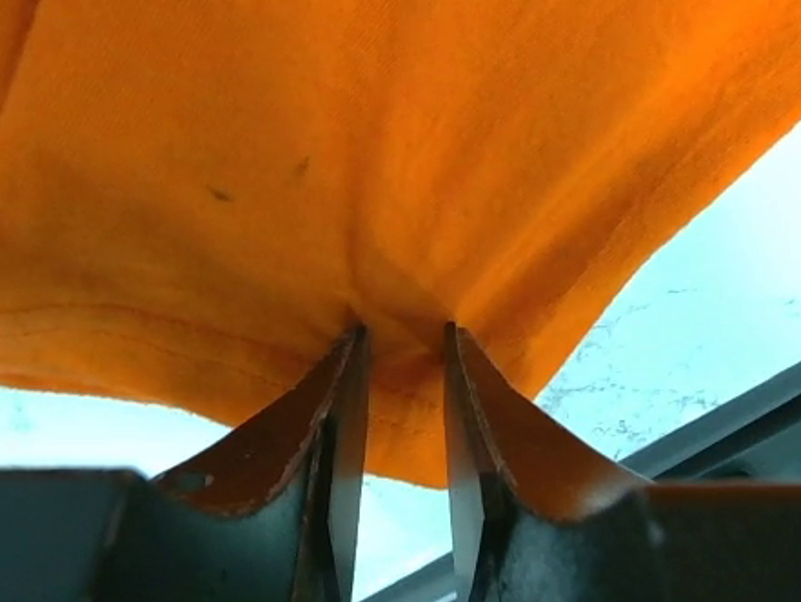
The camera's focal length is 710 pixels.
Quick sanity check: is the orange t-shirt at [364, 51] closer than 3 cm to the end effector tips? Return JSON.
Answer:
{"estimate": false}
